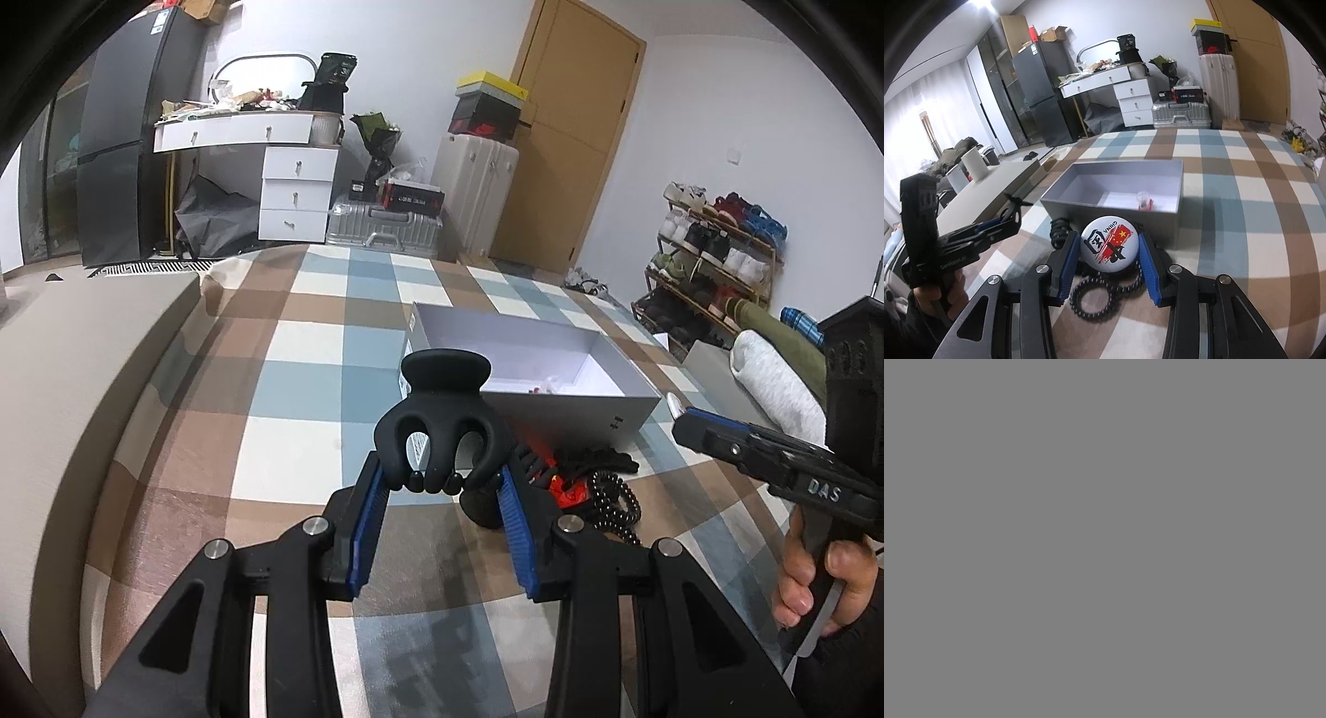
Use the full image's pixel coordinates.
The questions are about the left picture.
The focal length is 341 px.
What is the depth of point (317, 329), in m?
0.292
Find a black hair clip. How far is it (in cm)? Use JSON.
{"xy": [443, 425], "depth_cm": 11.4}
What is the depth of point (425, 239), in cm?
133.5
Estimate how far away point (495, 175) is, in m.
1.381
